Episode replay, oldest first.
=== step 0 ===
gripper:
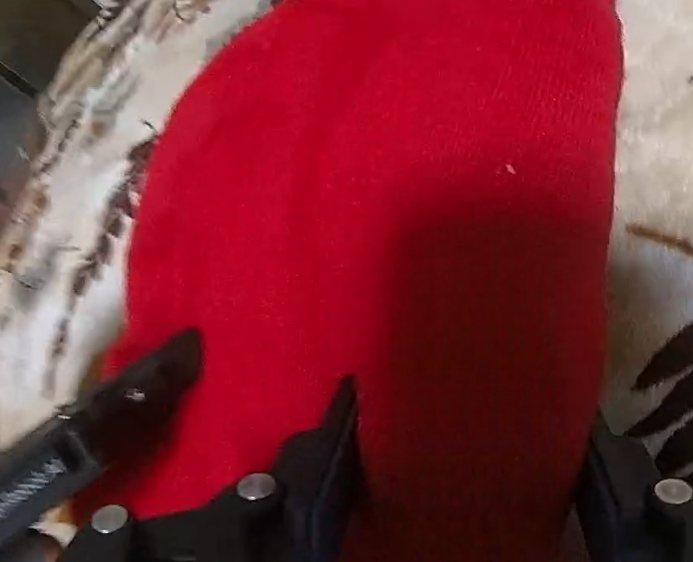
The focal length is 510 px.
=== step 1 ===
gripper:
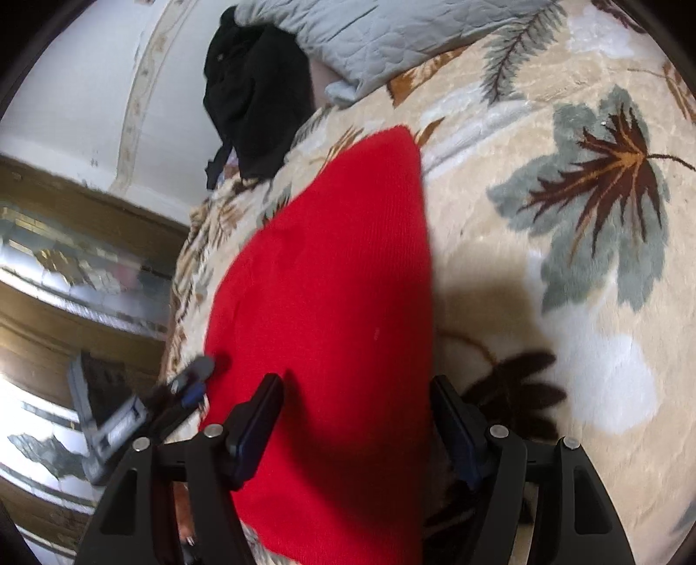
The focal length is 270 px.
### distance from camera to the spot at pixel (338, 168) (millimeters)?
192 mm

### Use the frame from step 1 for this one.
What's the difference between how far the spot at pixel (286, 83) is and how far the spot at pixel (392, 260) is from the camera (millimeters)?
214 mm

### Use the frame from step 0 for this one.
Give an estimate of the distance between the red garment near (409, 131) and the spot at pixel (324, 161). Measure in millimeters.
37 mm

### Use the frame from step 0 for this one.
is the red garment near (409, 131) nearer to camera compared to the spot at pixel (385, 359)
No

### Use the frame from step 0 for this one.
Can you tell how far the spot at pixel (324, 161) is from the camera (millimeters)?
159 mm

